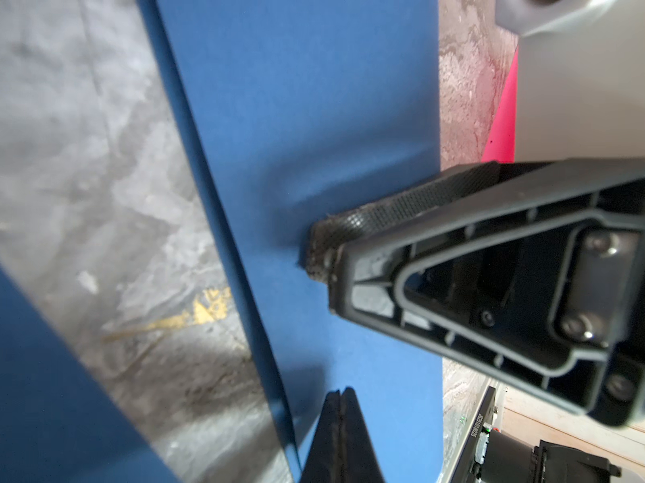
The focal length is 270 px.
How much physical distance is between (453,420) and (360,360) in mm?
221

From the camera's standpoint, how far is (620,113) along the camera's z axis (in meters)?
0.069

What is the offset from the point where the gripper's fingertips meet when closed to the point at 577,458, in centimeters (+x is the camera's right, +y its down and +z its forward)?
(29.5, 18.9, 19.9)

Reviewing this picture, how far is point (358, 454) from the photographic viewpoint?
0.212ft

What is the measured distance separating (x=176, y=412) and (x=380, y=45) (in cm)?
11.5

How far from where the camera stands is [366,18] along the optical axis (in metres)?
0.085

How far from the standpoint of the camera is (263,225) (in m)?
0.074

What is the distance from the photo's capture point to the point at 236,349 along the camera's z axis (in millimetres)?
74

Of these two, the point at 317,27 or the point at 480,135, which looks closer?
the point at 317,27

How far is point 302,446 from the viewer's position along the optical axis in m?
0.096

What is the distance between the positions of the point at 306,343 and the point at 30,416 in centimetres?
6.2

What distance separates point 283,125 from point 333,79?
0.023m

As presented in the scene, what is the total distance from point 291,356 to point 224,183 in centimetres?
5.4

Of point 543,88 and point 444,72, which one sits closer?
point 543,88

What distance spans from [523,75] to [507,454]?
1.431 ft

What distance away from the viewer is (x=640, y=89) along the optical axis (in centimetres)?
6.4

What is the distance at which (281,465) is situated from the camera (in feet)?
0.299

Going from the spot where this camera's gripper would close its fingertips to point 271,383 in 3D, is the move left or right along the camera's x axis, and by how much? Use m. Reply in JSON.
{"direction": "left", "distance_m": 0.023}

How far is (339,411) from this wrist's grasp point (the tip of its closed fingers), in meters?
0.014

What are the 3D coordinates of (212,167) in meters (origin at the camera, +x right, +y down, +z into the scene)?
(-0.024, -0.015, 0.063)

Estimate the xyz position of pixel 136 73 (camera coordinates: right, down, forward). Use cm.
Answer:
(-3.3, -2.9, 5.2)

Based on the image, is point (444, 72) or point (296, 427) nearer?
point (296, 427)

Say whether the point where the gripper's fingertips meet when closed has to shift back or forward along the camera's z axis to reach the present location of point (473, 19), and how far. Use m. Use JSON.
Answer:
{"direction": "forward", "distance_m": 0.079}

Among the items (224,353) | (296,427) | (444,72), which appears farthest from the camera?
(444,72)

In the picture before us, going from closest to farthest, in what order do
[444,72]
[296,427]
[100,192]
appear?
[100,192] → [296,427] → [444,72]

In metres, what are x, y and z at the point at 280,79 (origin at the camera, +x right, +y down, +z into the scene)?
(-0.010, -0.038, 0.069)

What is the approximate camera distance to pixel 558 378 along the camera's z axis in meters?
0.071
